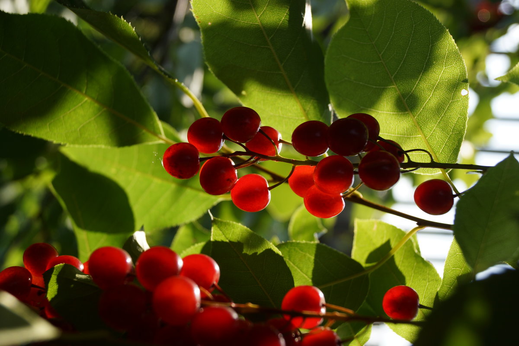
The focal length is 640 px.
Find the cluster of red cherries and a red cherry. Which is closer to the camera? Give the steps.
Cluster of red cherries: at (303, 173), depth ≈ 14.6 cm
Red cherry: at (157, 266), depth ≈ 11.4 cm
Compare the depths: 11.4 < 14.6
Closer to the camera: red cherry
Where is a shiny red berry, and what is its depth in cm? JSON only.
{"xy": [434, 197], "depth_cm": 13.8}
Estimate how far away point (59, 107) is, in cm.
15.9
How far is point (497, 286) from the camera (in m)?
0.097
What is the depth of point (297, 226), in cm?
20.8
